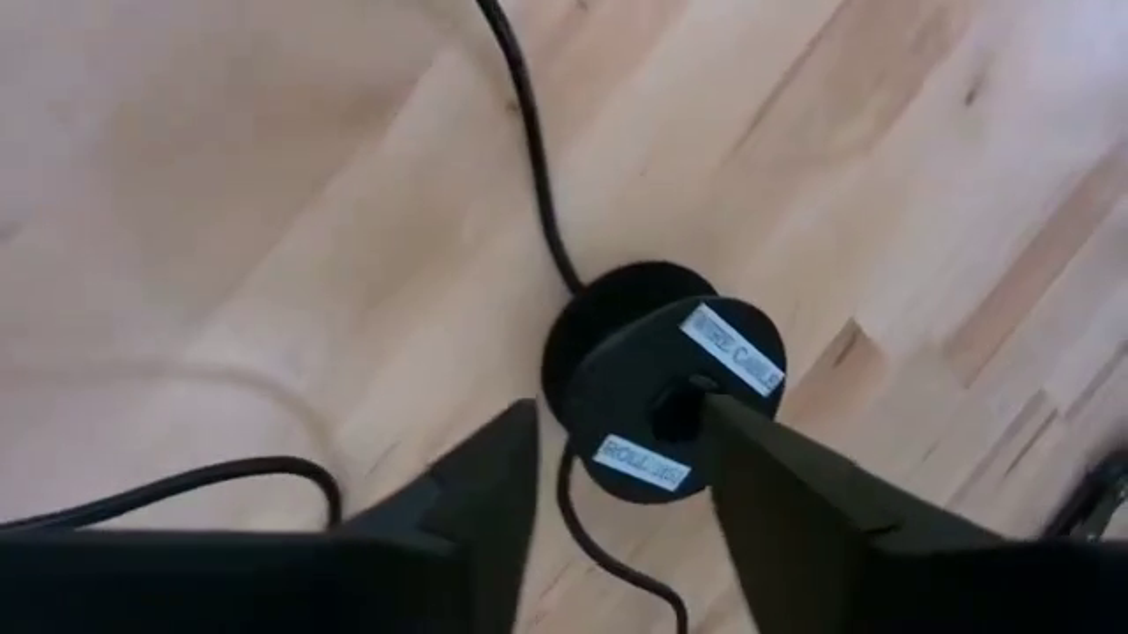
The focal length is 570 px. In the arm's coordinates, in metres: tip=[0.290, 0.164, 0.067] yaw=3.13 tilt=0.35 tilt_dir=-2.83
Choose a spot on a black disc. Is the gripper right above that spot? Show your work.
Black disc: pixel (656, 404)
Going straight down, the gripper lands at: (521, 328)
Error right in the image ≈ 0.032 m
Error up in the image ≈ -0.019 m
Image right, in the arm's axes = (cos(yaw), sin(yaw)) = (cos(3.13), sin(3.13)) = (-1.000, 0.012)
Image up, in the arm's axes = (-sin(yaw), cos(yaw)) = (-0.012, -1.000)
Move = error right · image right + error up · image up = 0.032 · (-1.000, 0.012) + (-0.019) · (-0.012, -1.000) = (-0.032, 0.019) m
New position = tip + move = (0.290, 0.164) + (-0.032, 0.019) = (0.258, 0.183) m
Distance to move = √((-0.032)² + 0.019²) = 0.037 m
Lined up (within 0.02 m)? 0.037 ≥ 0.02, so no
